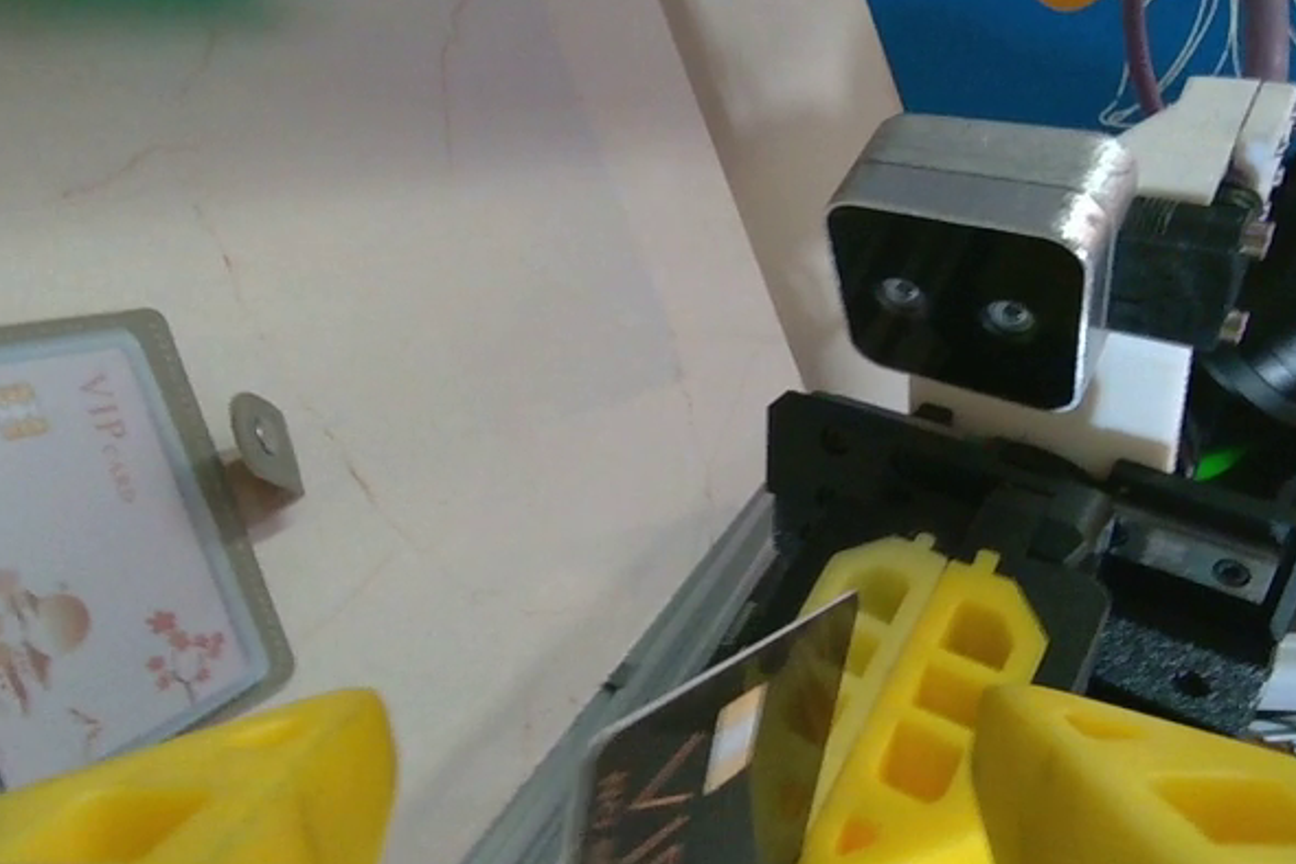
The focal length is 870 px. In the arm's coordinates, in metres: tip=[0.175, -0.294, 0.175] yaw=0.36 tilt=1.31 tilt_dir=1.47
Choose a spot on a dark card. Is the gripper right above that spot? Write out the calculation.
Dark card: pixel (698, 819)
Spot straight below the gripper: (682, 729)
Gap right in the image ≈ 0.012 m
Gap up in the image ≈ -0.008 m
Image right, in the arm's axes = (cos(yaw), sin(yaw)) = (cos(0.36), sin(0.36)) = (0.936, 0.352)
Image up, in the arm's axes = (-sin(yaw), cos(yaw)) = (-0.352, 0.936)
Move = gap right × image right + gap up × image up = 0.012 × (0.936, 0.352) + (-0.008) × (-0.352, 0.936) = (0.014, -0.003) m
Goal = tip + move = (0.175, -0.294) + (0.014, -0.003) = (0.189, -0.297) m
Length of the move = √(0.014² + (-0.003)²) = 0.014 m
Lined up (within 0.02 m)? 0.014 < 0.02, so yes
